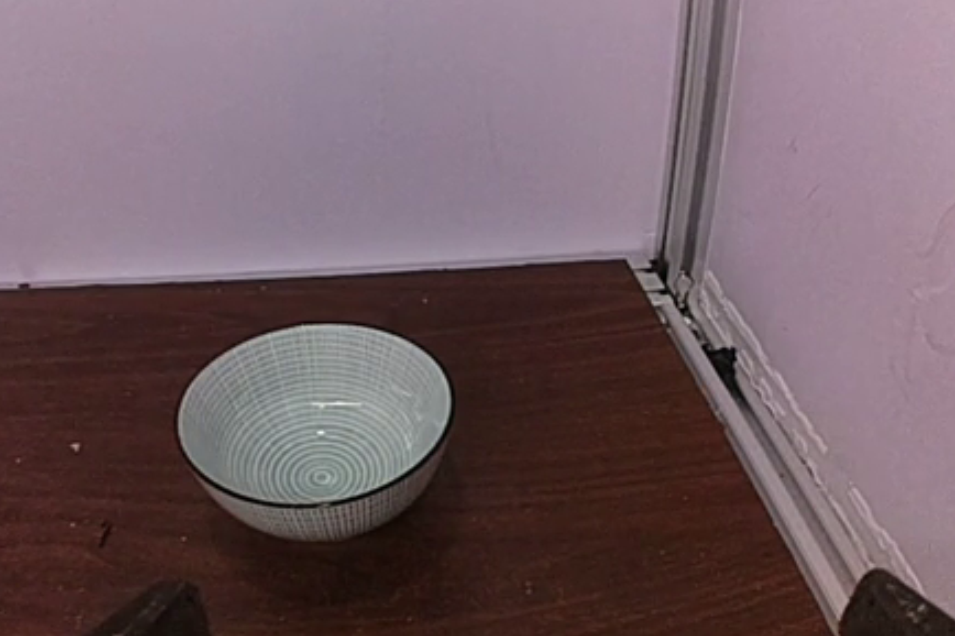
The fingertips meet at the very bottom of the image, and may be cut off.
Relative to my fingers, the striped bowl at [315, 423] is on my left.
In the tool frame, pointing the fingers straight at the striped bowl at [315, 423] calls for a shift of 3.4 inches to the left and 4.5 inches down.
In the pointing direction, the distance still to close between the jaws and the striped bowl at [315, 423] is 7.5 inches.
